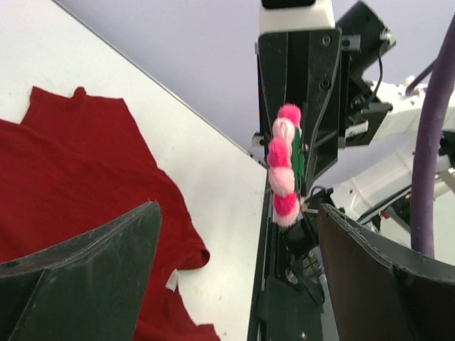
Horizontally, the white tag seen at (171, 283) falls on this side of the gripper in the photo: left
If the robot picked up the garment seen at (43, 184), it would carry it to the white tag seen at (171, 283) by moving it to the right in the frame.
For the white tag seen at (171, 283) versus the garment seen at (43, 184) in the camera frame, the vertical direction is down.
